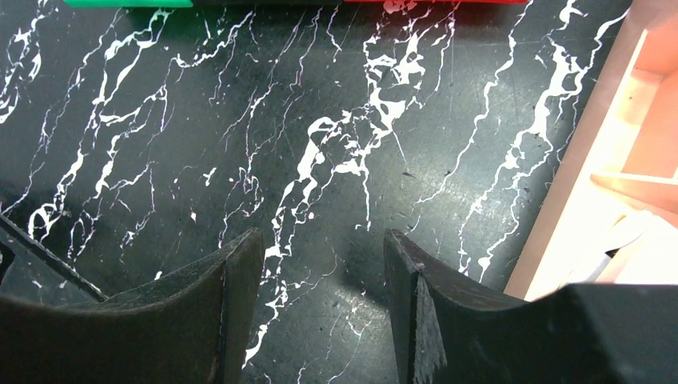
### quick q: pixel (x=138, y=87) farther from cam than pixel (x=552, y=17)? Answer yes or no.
Yes

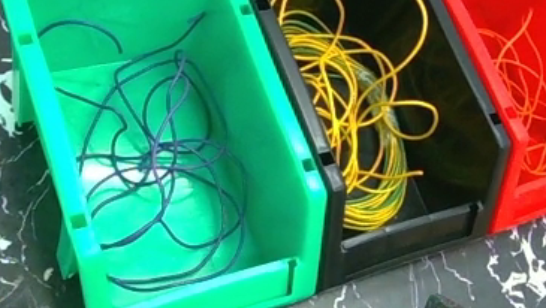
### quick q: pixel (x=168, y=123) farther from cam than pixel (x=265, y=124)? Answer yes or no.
Yes

